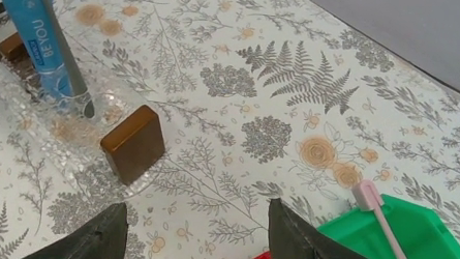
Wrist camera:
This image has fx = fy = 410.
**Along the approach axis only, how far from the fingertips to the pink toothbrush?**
0.130 meters

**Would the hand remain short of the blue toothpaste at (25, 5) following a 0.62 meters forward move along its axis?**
No

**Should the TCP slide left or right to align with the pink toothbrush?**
Right

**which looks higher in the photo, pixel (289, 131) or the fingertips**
Pixel (289, 131)

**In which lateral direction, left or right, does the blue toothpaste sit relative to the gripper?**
Left

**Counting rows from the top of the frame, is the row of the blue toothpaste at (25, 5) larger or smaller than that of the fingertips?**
Smaller

